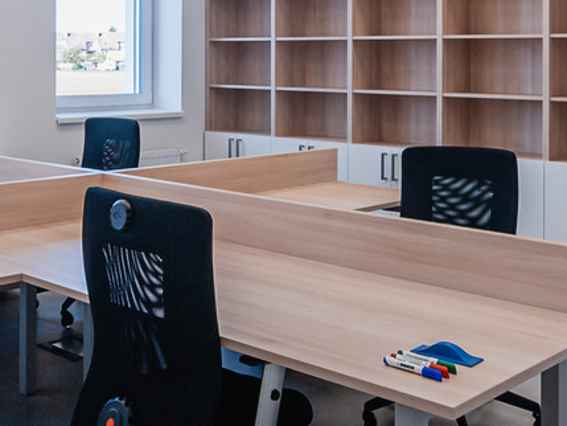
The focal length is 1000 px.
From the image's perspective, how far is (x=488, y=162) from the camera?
3.79 m

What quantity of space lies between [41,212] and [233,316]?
1418 millimetres

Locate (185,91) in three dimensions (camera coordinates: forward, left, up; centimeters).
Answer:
(686, 67, 83)

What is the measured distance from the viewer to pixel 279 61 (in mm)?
6602

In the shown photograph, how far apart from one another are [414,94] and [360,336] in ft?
12.4

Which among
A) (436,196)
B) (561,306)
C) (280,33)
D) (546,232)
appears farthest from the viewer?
(280,33)

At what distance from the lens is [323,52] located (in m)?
6.72

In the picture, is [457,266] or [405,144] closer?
[457,266]

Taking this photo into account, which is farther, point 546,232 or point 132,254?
point 546,232

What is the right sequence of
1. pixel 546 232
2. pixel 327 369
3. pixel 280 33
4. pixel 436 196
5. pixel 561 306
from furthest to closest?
pixel 280 33
pixel 546 232
pixel 436 196
pixel 561 306
pixel 327 369

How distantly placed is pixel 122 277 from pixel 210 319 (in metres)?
0.25

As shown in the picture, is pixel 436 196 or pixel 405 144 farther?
pixel 405 144

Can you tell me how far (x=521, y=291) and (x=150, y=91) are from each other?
191 inches

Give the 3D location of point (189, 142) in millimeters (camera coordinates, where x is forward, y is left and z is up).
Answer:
(6952, 654, 489)

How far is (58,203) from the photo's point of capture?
3.61 meters

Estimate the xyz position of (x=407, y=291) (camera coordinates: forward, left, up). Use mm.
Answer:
(2641, -323, -206)

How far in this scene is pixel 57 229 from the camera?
3.50 metres

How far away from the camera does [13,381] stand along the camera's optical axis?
12.9 ft

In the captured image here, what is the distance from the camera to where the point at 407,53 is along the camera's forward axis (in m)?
6.25

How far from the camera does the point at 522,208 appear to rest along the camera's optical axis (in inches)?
212

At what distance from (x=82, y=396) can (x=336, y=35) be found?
4626mm

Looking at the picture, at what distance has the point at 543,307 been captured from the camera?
247cm

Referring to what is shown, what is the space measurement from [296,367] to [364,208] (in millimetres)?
2110
